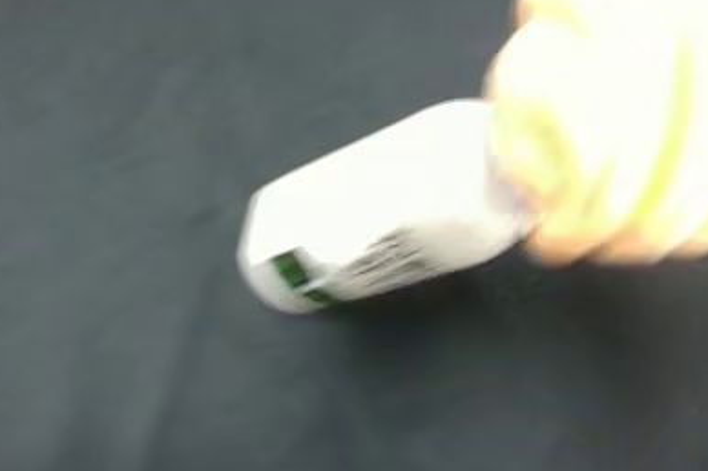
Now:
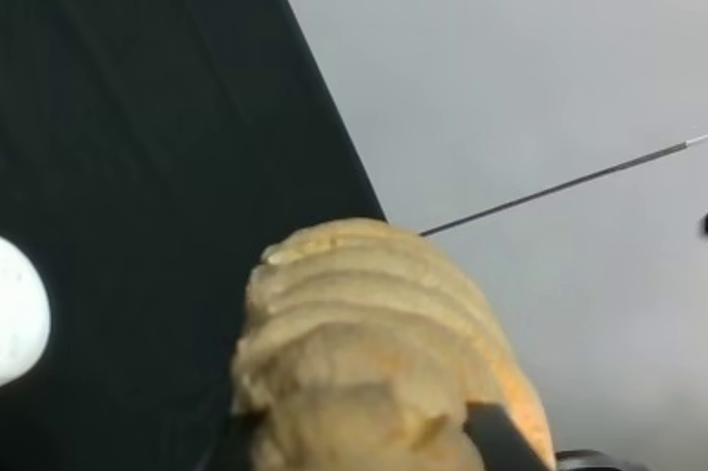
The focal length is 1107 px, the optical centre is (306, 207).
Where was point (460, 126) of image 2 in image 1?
out of view
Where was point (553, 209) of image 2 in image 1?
out of view
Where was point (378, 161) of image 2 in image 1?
out of view
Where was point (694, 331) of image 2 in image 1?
out of view
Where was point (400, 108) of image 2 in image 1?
out of view
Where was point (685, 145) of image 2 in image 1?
out of view
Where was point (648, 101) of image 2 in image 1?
out of view
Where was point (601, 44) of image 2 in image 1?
out of view
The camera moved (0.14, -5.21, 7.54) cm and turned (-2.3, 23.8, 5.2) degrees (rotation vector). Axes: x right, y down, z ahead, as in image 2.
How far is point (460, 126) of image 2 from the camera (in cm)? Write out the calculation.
In image 1: out of view, so can't triangulate
Depth by eye ≈ 78.9 cm
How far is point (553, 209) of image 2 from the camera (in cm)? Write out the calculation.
In image 1: out of view, so can't triangulate
Depth by eye ≈ 77.7 cm
